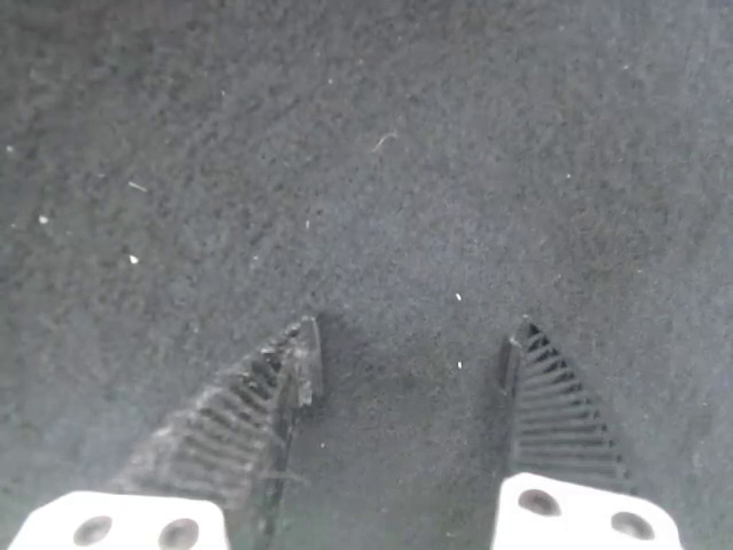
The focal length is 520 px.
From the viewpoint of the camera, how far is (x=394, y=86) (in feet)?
0.40

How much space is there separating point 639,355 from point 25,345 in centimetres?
15.4

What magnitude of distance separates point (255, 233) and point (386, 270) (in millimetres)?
33

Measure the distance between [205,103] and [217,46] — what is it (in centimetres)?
1.2

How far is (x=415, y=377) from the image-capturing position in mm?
133

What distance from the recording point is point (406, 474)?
13.6 cm

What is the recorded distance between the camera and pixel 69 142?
0.354 feet

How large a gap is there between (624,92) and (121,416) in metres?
0.14

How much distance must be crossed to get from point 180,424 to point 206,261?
0.04m

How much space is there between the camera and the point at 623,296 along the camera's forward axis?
0.14 metres

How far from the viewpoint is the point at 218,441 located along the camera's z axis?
0.09 meters

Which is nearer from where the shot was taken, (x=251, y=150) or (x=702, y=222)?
(x=251, y=150)

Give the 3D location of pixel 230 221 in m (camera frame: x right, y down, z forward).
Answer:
(-0.029, -0.010, 0.117)

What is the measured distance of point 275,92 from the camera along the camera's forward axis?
0.380ft

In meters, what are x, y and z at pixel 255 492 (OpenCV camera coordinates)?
(-0.016, 0.035, 0.080)

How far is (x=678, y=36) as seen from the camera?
0.442ft

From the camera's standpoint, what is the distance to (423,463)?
137 mm

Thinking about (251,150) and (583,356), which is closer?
(251,150)

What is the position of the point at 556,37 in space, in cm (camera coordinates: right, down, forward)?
(4.8, -5.6, 12.8)

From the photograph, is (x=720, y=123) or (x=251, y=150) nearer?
(x=251, y=150)
